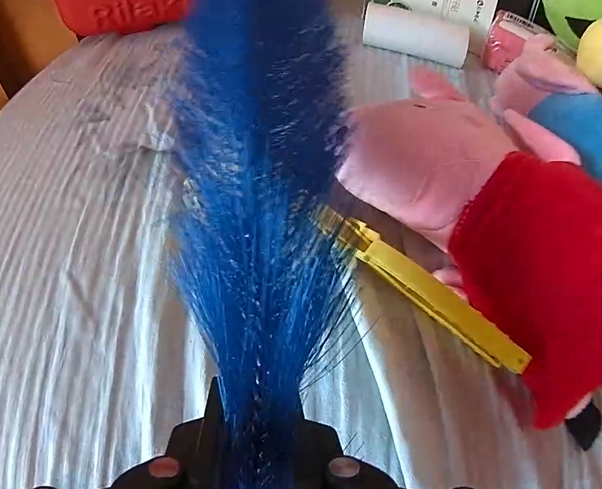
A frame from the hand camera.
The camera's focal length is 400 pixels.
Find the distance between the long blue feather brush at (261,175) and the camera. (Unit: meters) 0.108 m
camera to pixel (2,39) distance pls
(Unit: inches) 14.8 in
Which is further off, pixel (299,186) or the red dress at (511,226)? the red dress at (511,226)
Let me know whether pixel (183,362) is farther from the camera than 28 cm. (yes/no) no
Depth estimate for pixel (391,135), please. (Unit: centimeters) 17.2 cm
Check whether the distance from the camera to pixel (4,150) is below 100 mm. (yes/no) no
